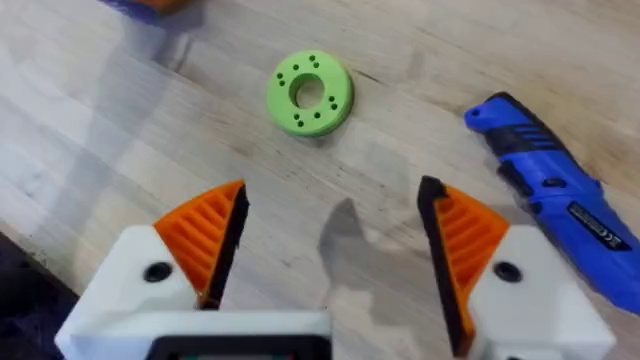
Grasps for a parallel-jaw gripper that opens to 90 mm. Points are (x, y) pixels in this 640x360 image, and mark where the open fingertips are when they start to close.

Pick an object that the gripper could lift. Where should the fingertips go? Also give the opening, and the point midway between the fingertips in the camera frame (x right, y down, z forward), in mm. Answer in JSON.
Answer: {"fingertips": [[312, 95], [350, 60]], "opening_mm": 53, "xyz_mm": [8, -101, 382]}

